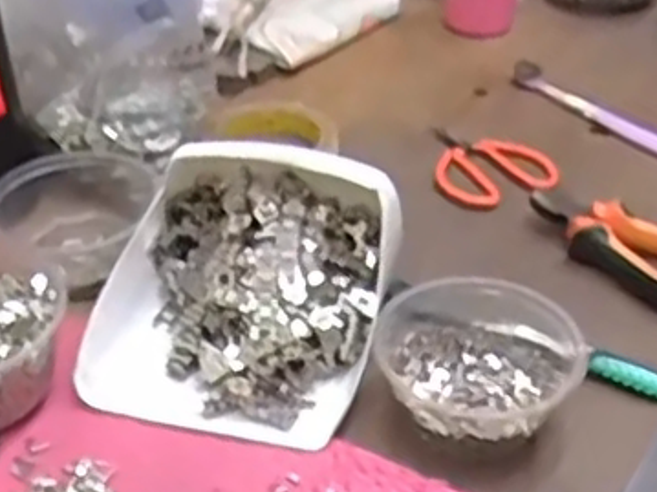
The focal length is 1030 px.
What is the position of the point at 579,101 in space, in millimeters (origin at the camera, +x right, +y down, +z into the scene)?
(198, -113, 826)

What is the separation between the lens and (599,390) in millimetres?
574

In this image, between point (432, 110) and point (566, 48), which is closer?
point (432, 110)

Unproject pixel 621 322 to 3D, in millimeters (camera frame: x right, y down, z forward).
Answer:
(178, 47, 627)

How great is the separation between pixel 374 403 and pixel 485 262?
0.615 feet

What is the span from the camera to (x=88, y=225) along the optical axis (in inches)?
26.73

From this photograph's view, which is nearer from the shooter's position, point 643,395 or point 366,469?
point 366,469

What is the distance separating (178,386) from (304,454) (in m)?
0.083

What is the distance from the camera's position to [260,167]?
0.621 m

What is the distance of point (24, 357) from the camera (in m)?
0.509

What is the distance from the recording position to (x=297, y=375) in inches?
21.85

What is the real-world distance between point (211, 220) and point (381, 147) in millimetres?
188

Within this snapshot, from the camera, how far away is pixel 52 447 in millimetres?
525

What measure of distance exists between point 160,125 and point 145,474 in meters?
0.286

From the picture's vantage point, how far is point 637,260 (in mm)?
642

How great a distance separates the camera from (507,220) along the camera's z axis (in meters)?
0.708

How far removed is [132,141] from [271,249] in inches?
6.89

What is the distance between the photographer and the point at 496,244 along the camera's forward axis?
2.294ft

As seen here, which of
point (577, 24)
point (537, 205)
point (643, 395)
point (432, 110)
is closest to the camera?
point (643, 395)

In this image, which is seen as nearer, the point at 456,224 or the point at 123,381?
the point at 123,381

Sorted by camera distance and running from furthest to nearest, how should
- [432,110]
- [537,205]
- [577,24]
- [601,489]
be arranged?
[577,24]
[432,110]
[537,205]
[601,489]

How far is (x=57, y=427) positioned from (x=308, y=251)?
16.7 centimetres

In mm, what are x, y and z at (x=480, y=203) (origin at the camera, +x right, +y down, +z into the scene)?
(105, -29, 721)
